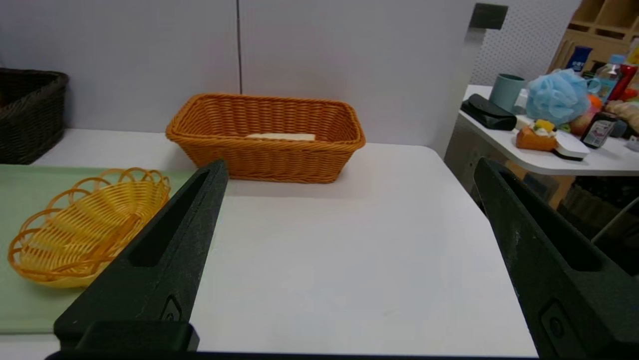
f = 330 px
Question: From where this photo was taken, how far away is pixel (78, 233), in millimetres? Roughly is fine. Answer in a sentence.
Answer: The distance between the camera and pixel (78, 233) comes out to 366 millimeters.

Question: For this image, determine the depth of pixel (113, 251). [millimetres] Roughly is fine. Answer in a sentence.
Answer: In this image, the depth of pixel (113, 251) is roughly 353 millimeters.

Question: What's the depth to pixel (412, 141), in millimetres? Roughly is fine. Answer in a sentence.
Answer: Along the camera's viewing axis, pixel (412, 141) is 693 millimeters out.

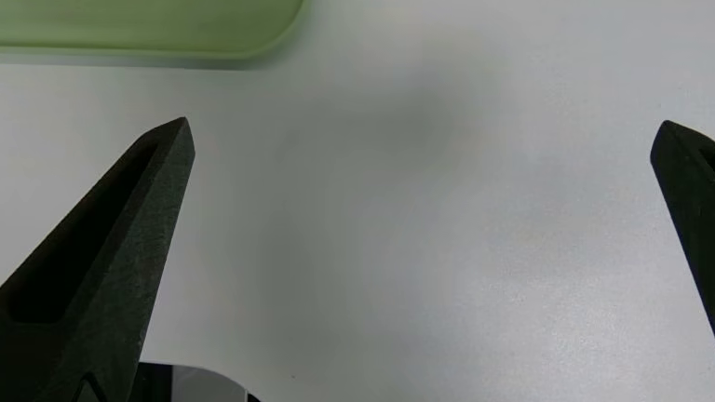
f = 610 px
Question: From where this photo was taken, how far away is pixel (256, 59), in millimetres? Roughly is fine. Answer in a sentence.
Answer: The distance between the camera and pixel (256, 59) comes out to 280 millimeters.

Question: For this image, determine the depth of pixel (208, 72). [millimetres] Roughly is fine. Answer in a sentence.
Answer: In this image, the depth of pixel (208, 72) is roughly 283 millimeters.

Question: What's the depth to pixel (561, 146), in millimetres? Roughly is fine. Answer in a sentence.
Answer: Along the camera's viewing axis, pixel (561, 146) is 264 millimeters out.

